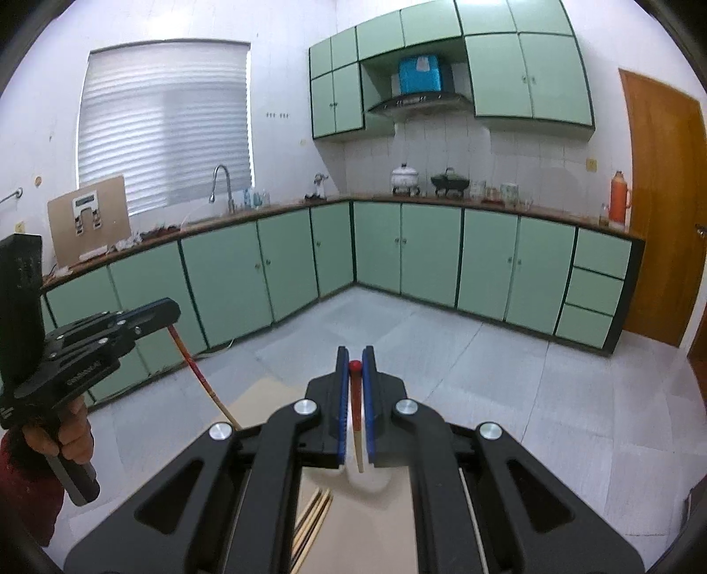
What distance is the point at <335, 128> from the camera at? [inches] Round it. It's about 81 inches away.
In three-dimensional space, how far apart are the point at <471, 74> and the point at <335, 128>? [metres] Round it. My estimate is 1.25 metres.
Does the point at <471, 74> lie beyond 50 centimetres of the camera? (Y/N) Y.
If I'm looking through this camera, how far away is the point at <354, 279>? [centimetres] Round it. Estimated at 238 centimetres.
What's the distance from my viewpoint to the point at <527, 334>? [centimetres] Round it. Around 150 centimetres.
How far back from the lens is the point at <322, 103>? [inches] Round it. Roughly 80 inches.
